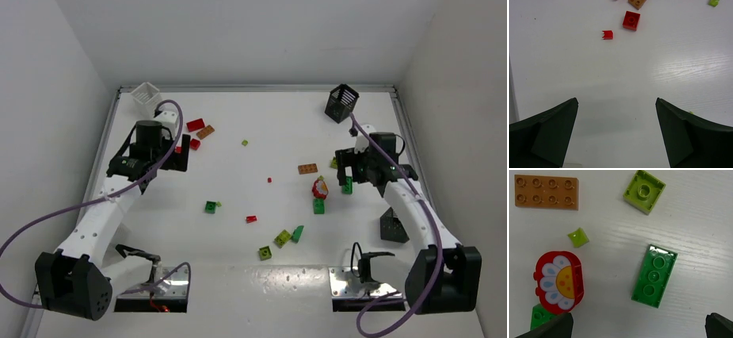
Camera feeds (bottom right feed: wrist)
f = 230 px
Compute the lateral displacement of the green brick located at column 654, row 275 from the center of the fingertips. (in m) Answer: right: 0.017
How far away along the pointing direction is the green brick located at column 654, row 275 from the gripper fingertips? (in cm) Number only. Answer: 9.5
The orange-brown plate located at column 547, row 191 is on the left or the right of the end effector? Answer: left
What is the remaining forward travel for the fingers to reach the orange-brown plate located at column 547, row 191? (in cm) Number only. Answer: 14.7
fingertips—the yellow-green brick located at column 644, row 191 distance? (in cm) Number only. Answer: 14.6
